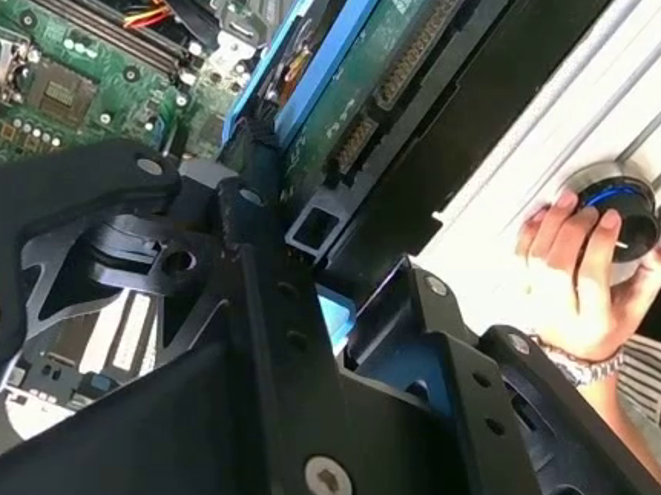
- Compute the depth of the spot at pixel (194, 386) in camera coordinates. Tell me briefly.
- That's 74 mm.
- Estimate the distance from the camera to the spot at pixel (77, 443). Tell me briefly.
- It's about 60 mm away.
- The spot at pixel (36, 32) further away than the spot at pixel (644, 388)?
- no
- Is the spot at pixel (78, 397) less than 1000 mm from the camera?
- yes
- Does the spot at pixel (160, 91) appear closer to the camera than the spot at pixel (355, 285) in this picture?
- no
